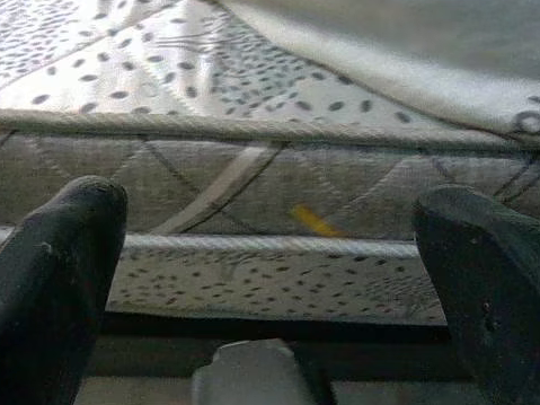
The range from the camera to the spot at pixel column 107, row 100 is 9.4 inches.
Comparing the spot at pixel column 284, row 317 with the spot at pixel column 83, row 149, the nearer to the camera is the spot at pixel column 83, row 149.
The depth of the spot at pixel column 417, row 19 exceeds that of the spot at pixel column 505, row 360 by 5.7 inches.
The spot at pixel column 523, row 91 is at a depth of 8.5 inches.
The distance between the camera and the spot at pixel column 1, row 153 comes out to 9.1 inches.
